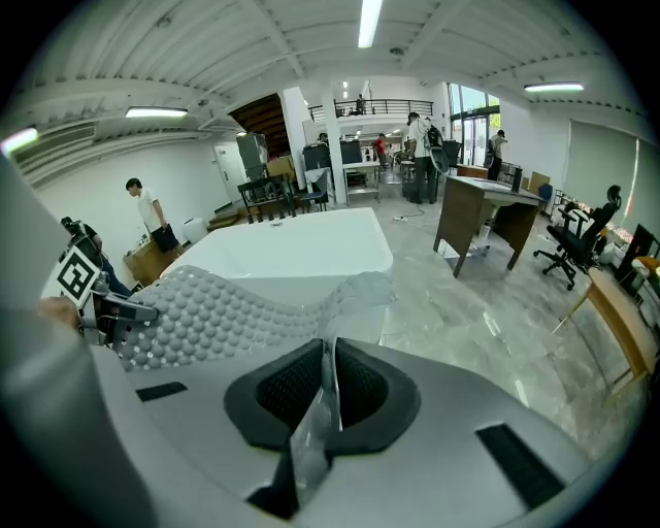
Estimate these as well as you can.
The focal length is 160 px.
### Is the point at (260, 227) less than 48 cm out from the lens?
no

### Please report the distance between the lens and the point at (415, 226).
199.4 cm

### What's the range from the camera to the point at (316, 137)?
381.6 cm

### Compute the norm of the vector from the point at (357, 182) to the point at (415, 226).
194.1 cm

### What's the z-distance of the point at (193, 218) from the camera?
305.0 cm

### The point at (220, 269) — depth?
114.8 cm

